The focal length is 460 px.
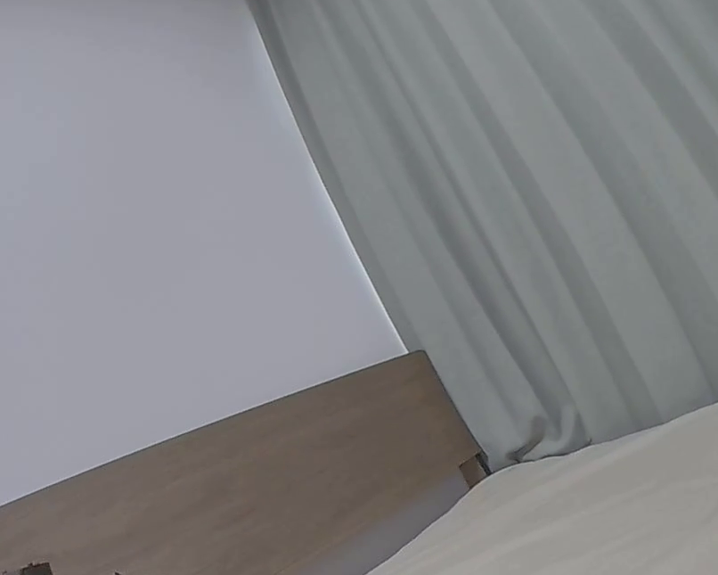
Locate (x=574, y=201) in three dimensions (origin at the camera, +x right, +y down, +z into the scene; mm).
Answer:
(498, -220, 1031)

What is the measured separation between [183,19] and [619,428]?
7.322 feet

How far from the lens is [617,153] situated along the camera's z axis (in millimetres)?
929

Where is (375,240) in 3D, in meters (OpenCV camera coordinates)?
(0.051, -0.154, 1.564)

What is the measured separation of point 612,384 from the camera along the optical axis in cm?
104.3

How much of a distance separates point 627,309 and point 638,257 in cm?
12.9

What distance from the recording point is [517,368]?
1.24 metres

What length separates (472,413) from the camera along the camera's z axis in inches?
52.73

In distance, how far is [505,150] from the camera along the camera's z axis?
1202 mm

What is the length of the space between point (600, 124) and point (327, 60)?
1.08m

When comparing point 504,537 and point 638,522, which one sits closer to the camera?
point 638,522

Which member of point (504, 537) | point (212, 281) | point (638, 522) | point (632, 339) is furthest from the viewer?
point (212, 281)

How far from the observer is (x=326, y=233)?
66.99 inches

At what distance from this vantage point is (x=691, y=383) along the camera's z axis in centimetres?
85.6

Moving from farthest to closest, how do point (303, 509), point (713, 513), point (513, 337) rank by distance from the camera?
point (513, 337)
point (303, 509)
point (713, 513)

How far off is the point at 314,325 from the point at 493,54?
935 millimetres

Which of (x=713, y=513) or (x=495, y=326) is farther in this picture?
(x=495, y=326)

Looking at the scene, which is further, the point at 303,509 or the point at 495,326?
the point at 495,326

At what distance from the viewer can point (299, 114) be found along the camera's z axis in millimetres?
1824

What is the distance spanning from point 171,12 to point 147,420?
64.55 inches

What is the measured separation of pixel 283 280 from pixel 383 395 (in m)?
0.48

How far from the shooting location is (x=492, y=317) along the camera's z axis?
1293 mm

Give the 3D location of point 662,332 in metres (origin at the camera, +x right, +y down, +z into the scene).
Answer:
(0.684, 0.087, 0.900)
